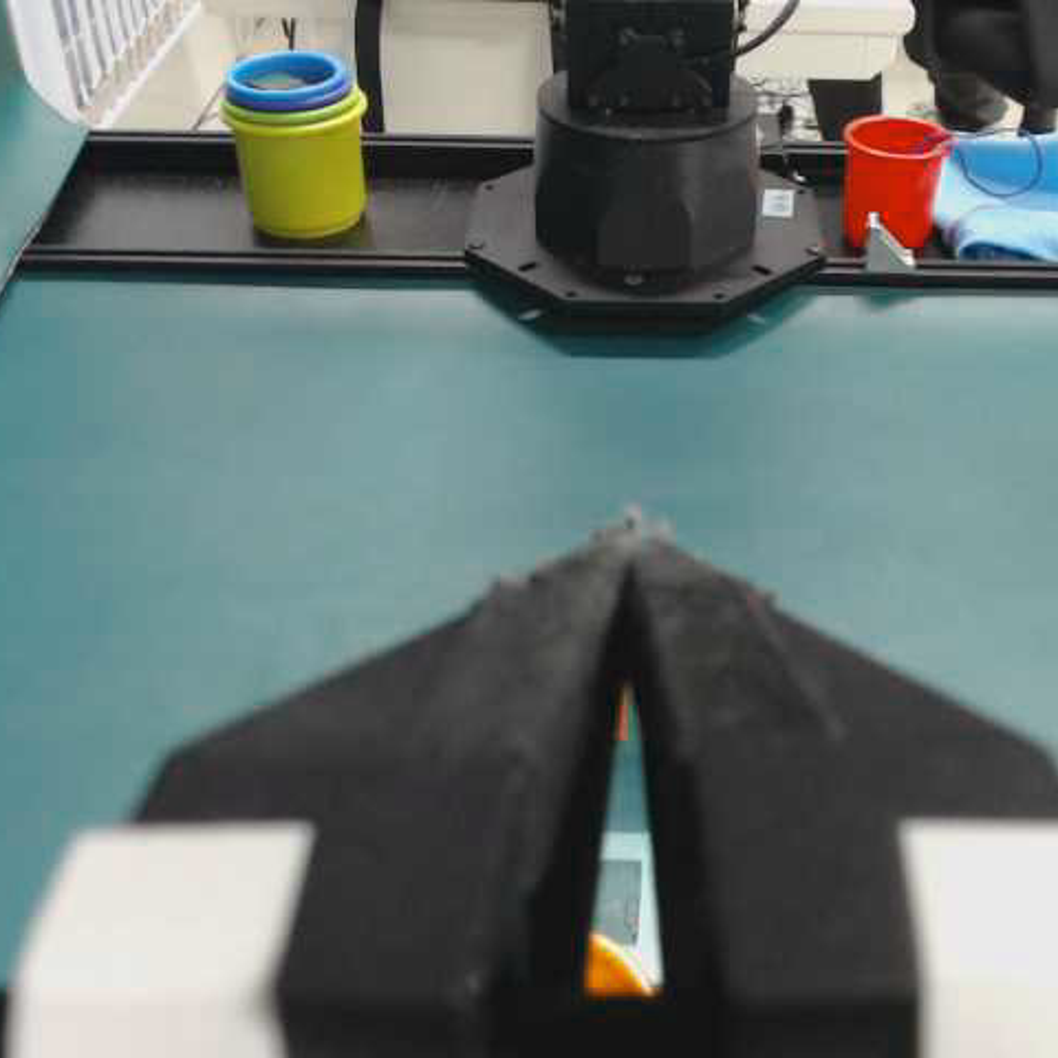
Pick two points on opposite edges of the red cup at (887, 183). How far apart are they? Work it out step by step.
Actual span ≈ 5.5 cm
Edge pixels: (845, 179), (937, 188)
Span in pixels = √((937 - 845)² + (188 - 179)²) = 92 px
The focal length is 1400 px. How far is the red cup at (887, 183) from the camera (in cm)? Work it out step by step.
Depth = focal length × actual span / span in pixels = 1400 × 5.5 / 92 = 83.7 cm
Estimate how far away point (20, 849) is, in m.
0.46
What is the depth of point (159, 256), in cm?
84.3
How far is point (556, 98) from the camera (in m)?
0.73
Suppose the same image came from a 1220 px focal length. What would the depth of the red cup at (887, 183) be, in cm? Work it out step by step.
Depth = focal length × actual span / span in pixels = 1220 × 5.5 / 92 = 72.9 cm
